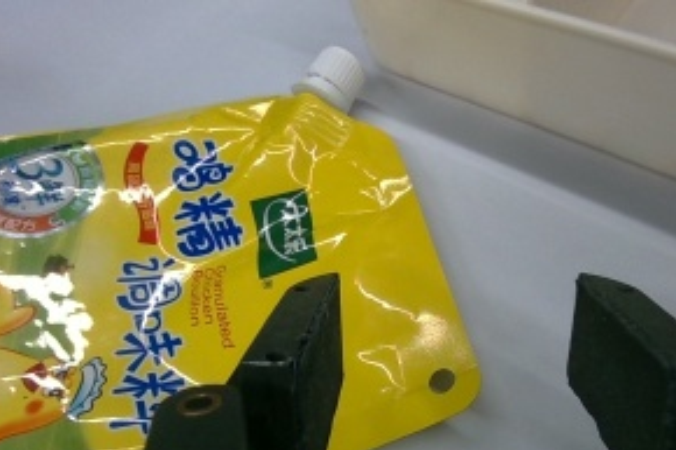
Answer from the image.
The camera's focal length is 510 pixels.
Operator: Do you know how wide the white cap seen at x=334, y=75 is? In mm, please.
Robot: 19 mm.
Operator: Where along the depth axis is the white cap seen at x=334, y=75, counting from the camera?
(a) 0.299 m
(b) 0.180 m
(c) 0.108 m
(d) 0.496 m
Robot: b
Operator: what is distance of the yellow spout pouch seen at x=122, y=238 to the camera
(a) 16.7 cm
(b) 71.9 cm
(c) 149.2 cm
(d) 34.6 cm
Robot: a
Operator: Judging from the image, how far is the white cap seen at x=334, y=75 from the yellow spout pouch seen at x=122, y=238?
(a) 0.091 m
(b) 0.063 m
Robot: a
